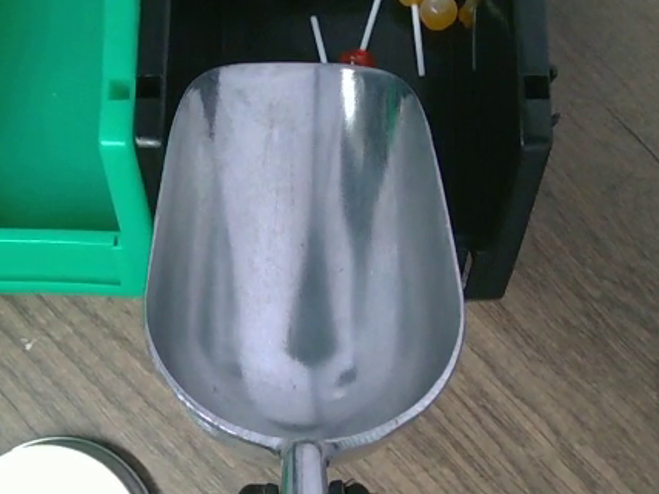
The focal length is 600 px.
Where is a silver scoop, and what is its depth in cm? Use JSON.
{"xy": [304, 302], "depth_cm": 11.7}
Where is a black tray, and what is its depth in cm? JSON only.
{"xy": [219, 8], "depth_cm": 24.5}
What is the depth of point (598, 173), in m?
0.244
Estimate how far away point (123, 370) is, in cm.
25.0
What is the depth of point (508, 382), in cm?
23.9
